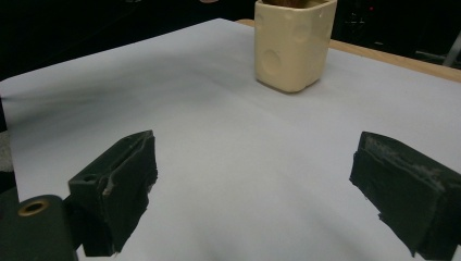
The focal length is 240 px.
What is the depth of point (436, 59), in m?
1.556
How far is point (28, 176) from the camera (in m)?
0.239
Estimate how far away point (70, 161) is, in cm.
25.2
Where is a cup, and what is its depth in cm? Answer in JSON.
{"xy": [294, 44], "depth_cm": 27.8}
